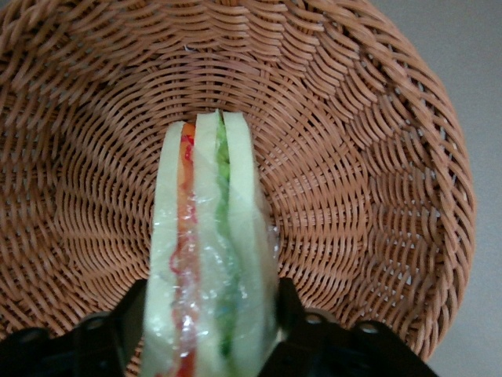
What's the left-right and up-down distance between where the gripper is pointing and the sandwich seen at (209, 259)? -> 0.6 cm left, 2.9 cm up.
